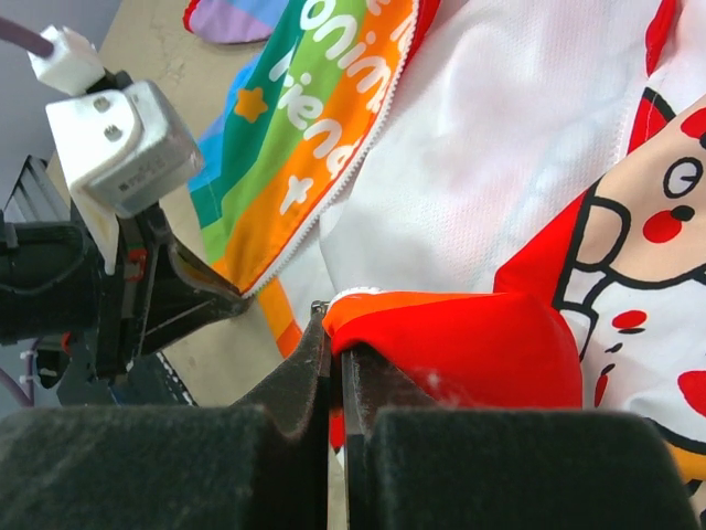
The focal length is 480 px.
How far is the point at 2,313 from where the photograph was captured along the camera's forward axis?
20.4 cm

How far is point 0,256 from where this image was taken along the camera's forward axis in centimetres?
20.3

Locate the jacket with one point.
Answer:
[483, 187]

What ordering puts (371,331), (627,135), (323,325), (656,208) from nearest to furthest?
1. (371,331)
2. (323,325)
3. (656,208)
4. (627,135)

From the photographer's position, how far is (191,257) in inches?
11.23

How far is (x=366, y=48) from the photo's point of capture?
292mm

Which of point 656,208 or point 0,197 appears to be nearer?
point 656,208

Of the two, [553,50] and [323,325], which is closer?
[323,325]

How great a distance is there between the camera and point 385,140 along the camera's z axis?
278 mm

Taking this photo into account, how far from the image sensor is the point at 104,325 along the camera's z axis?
0.226 meters

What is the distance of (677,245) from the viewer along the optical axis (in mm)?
175

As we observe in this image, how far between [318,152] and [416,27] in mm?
92

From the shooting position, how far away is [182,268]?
256 mm

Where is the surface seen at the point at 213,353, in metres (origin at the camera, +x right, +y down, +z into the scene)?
(-0.103, 0.065, 0.348)

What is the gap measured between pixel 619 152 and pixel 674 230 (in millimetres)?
42

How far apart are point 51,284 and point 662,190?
0.831ft

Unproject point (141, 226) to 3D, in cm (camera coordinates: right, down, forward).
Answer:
(-9.7, -1.7, 21.6)

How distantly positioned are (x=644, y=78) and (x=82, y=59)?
9.02 inches
